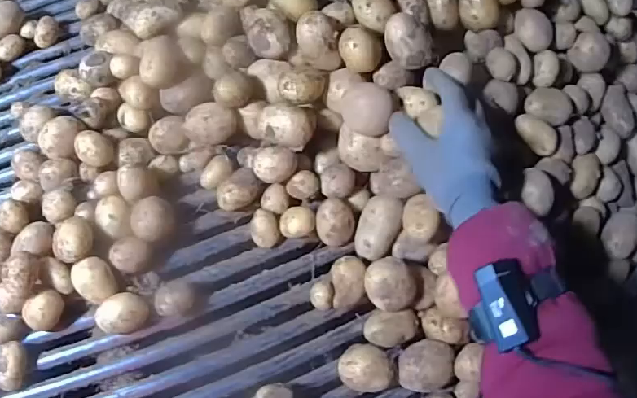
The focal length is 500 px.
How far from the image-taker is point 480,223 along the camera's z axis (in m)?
0.412

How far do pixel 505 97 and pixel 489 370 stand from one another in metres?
0.320

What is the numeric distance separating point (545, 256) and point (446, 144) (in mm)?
142

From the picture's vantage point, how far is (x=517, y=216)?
396 mm

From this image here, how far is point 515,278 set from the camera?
0.382m

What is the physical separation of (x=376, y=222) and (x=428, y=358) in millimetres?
160

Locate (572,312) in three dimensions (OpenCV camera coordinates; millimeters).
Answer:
(208, 93, 360)

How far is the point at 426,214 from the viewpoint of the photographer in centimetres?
53.4

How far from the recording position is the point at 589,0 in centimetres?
64.2

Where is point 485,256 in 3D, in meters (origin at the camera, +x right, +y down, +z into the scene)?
(0.142, 0.050, 0.406)

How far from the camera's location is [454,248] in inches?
17.04

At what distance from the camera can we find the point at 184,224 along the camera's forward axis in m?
0.553

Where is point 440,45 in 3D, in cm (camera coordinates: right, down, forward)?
(15.0, -17.6, 56.4)

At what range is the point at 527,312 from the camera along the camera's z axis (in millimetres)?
366

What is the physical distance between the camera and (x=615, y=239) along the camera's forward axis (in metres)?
0.556
